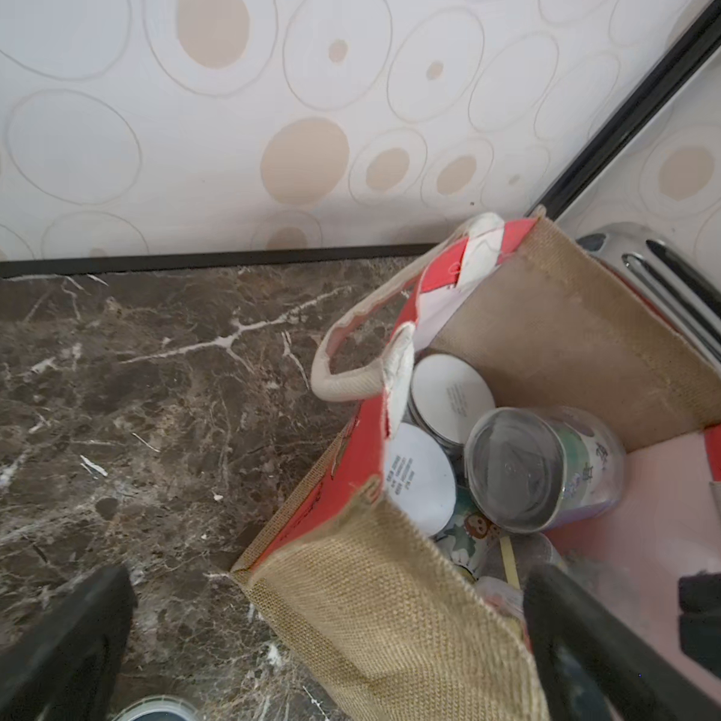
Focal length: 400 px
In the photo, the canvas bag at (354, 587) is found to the right of the gripper.
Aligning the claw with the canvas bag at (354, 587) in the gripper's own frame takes 1 centimetre to the right and 9 centimetres down.
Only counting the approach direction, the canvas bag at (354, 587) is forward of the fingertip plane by 6 centimetres.
